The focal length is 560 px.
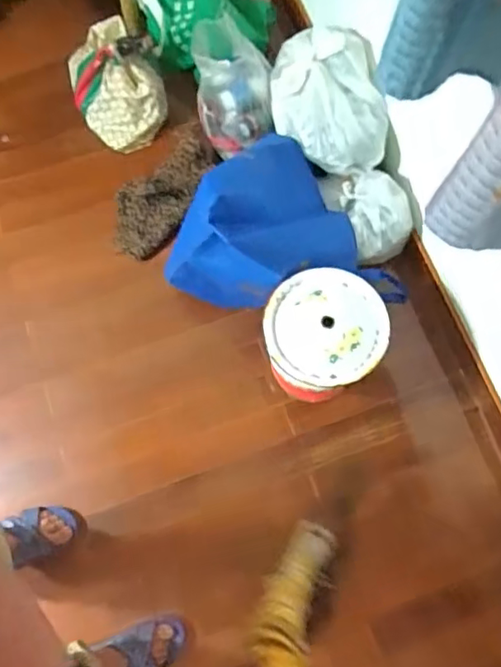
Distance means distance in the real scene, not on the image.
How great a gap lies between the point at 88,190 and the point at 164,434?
558 millimetres

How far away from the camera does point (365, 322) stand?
3.033ft

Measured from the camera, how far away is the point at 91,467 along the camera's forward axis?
1.14 meters

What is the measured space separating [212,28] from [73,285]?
57.5 centimetres

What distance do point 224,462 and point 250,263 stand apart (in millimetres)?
405

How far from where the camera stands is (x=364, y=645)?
40.75 inches

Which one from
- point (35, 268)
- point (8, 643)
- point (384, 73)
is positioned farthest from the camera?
point (35, 268)

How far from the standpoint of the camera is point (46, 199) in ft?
4.06

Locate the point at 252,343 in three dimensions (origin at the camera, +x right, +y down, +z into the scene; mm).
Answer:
(5, 21, 1139)

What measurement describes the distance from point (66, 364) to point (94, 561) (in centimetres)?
39.8

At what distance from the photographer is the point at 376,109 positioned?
1.02m

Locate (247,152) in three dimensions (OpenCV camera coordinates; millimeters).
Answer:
(-5, -310, 977)

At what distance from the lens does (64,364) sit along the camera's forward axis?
117.0 cm

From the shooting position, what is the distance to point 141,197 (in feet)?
3.85

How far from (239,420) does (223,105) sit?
0.61m

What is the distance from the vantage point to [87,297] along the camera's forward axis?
3.946 ft

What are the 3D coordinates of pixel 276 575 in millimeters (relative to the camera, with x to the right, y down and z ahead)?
(36, 337, 771)

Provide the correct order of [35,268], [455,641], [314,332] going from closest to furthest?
[314,332]
[455,641]
[35,268]

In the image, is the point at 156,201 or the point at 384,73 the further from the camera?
the point at 156,201

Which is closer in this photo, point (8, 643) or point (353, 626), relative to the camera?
point (8, 643)

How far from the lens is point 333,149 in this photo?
3.372 feet

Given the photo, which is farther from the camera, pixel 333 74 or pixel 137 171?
pixel 137 171

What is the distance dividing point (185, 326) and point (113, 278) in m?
0.19
